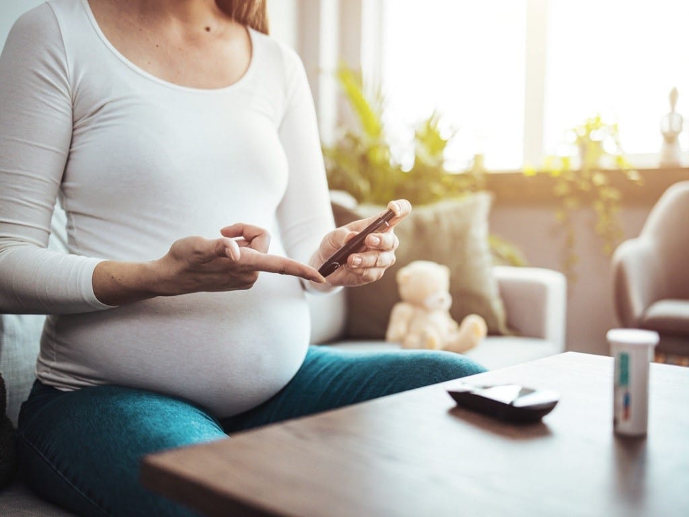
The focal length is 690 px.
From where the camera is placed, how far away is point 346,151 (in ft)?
9.93

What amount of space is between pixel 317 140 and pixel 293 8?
7.47 ft

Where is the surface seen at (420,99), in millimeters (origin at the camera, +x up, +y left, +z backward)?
(830, -400, -3607)

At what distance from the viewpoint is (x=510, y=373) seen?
0.85 meters

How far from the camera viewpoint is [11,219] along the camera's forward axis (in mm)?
907

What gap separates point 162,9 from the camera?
1.08 metres

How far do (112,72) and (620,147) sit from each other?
8.31 feet

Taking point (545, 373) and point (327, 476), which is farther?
point (545, 373)

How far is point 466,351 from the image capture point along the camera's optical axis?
1930mm

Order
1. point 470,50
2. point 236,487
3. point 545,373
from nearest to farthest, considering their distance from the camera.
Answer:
1. point 236,487
2. point 545,373
3. point 470,50

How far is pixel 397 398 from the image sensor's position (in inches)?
27.9

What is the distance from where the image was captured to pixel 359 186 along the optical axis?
2.80m

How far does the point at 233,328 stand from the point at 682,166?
2.43 m

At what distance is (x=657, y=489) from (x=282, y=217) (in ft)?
2.73

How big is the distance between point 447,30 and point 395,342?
2116mm

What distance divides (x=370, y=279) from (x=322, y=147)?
2090 millimetres

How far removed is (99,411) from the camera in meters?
0.78

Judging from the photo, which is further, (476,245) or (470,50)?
(470,50)

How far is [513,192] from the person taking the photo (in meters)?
3.24

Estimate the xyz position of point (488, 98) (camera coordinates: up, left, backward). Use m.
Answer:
(0.81, -0.73, -3.47)

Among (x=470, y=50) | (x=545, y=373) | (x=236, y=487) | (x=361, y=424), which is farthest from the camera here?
(x=470, y=50)

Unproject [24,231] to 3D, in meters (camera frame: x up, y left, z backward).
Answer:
(0.04, 0.42, -0.92)

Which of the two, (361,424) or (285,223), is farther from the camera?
(285,223)
